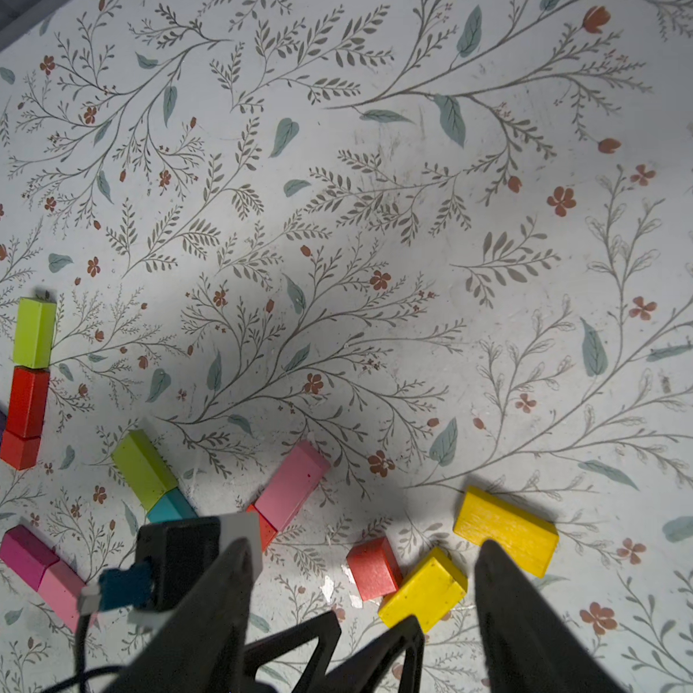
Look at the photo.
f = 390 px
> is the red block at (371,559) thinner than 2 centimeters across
No
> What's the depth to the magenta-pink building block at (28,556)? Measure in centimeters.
Looks like 37.4 centimeters.
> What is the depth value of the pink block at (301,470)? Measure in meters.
About 0.291 meters from the camera.
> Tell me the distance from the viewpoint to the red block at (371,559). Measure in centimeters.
That's 27.6 centimeters.
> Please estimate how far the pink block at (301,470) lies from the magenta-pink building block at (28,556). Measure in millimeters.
Around 307 millimeters, point to point.
